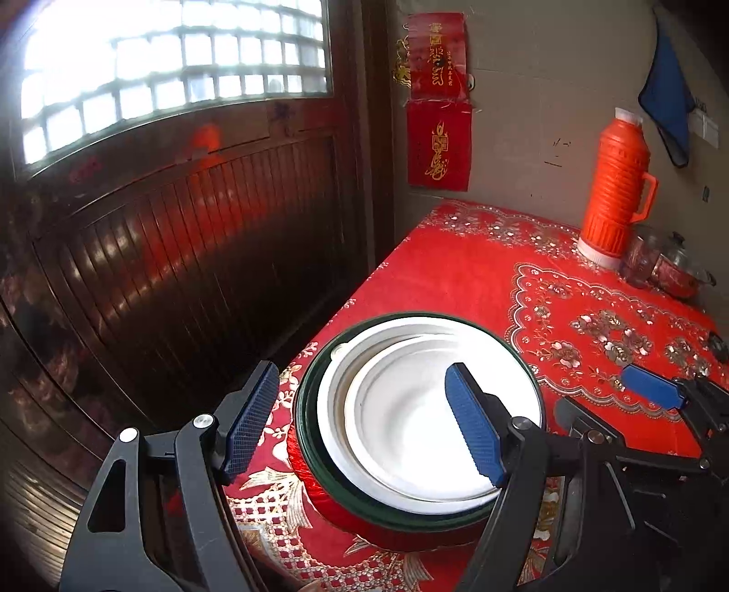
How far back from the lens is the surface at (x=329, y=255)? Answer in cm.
The camera is separated from the surface at (x=329, y=255) by 70.0 cm.
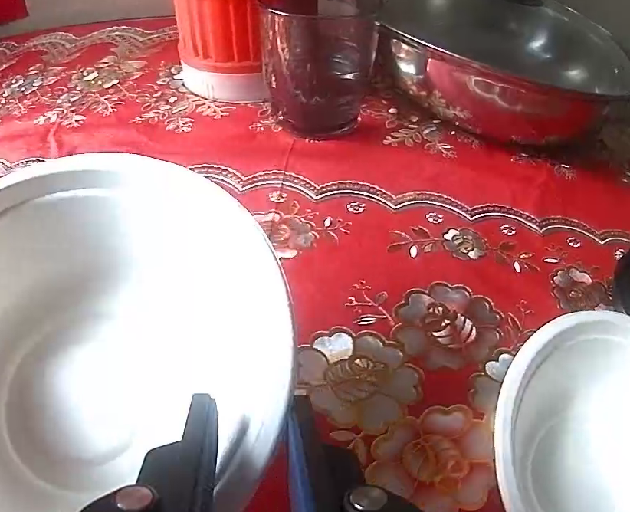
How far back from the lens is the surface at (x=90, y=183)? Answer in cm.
The camera is separated from the surface at (x=90, y=183) by 16.0 cm.
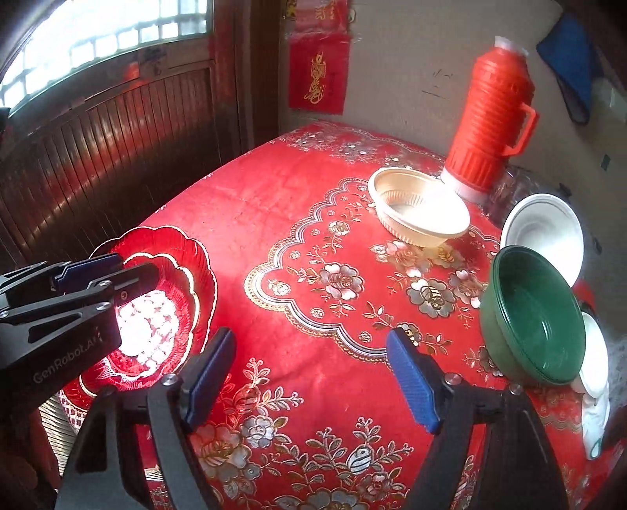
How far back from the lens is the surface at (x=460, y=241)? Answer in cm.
The camera is separated from the surface at (x=460, y=241) by 30.4 cm.
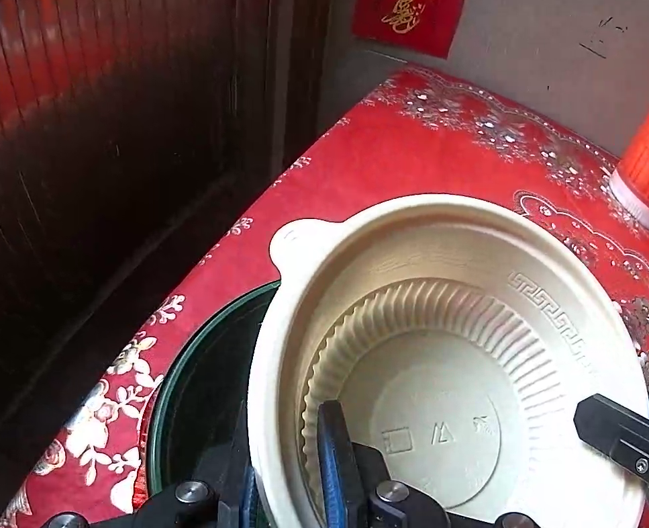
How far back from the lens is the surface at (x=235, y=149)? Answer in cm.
The camera is separated from the surface at (x=235, y=149) by 69.3 cm.
